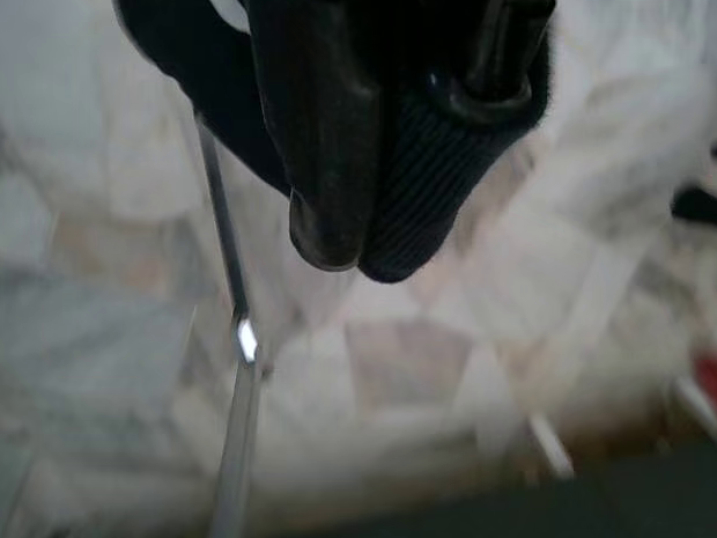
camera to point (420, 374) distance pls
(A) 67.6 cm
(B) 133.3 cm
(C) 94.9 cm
(C) 94.9 cm
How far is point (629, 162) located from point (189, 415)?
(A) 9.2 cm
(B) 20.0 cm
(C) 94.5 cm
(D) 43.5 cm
(C) 94.5 cm
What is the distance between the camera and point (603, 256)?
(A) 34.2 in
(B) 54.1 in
(A) 34.2 in
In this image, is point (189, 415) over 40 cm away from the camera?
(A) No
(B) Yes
(B) Yes
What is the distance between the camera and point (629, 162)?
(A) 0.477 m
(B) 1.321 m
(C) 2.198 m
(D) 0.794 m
(D) 0.794 m
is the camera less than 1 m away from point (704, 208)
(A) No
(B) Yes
(B) Yes
